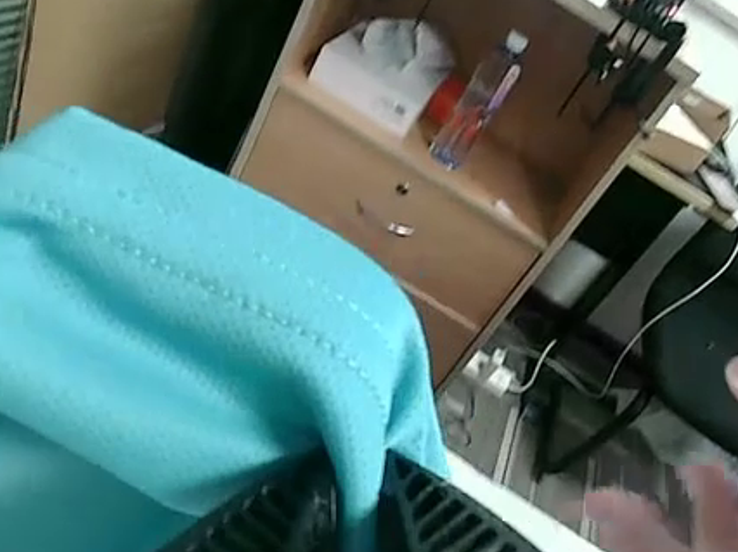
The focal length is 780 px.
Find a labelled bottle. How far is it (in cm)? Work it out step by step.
Location: (492, 78)
Endpoints: (439, 161), (523, 35)
Apparent span = √((523 − 439)² + (161 − 35)²) = 151 px
True span ≈ 24.2 cm
Depth = focal length × true span / apparent span = 780 × 24.2 / 151 = 125.0 cm
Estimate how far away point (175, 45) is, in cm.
176.6
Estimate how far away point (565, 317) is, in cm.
213.6
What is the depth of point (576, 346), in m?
2.161
